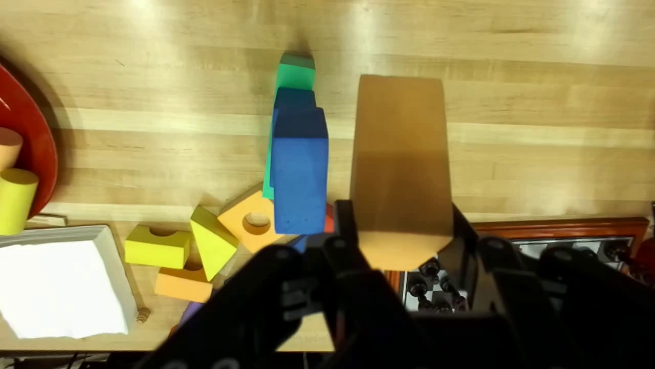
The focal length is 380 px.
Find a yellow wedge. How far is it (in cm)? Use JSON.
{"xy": [214, 243], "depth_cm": 48.9}
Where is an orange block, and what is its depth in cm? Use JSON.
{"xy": [401, 134], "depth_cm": 16.4}
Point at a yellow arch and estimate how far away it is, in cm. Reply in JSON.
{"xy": [157, 251], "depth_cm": 49.2}
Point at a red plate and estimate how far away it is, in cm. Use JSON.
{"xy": [45, 154], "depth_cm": 44.9}
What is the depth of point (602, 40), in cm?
44.5
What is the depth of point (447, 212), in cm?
15.0
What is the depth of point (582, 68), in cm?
45.8
